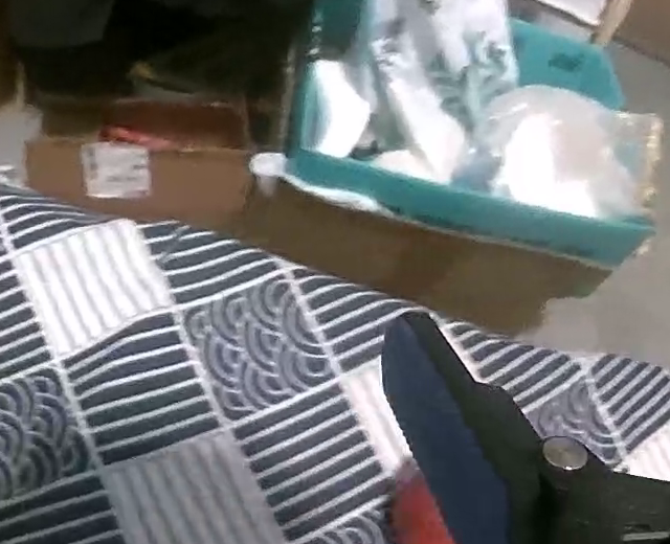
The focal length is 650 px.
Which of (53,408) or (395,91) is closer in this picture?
(53,408)

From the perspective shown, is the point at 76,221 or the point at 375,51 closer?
the point at 76,221

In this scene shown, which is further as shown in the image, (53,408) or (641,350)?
(641,350)

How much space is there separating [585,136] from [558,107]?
0.124ft

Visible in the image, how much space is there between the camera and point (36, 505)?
0.27m

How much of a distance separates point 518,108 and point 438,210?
0.403 feet

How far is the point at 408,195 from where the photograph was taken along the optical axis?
1.708ft

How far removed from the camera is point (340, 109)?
57.9 centimetres

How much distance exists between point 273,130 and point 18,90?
1.434 feet

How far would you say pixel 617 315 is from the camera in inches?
39.35

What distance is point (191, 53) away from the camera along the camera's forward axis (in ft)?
2.78

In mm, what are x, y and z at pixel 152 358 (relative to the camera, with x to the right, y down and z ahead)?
(-96, 48, 336)

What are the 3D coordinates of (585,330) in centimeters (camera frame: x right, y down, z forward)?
(39.7, 10.3, 96.3)

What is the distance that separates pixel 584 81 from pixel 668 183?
69.6 cm

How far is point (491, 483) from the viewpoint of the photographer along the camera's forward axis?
83 mm

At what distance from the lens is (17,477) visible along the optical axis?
0.28 m

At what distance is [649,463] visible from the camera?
0.39 meters

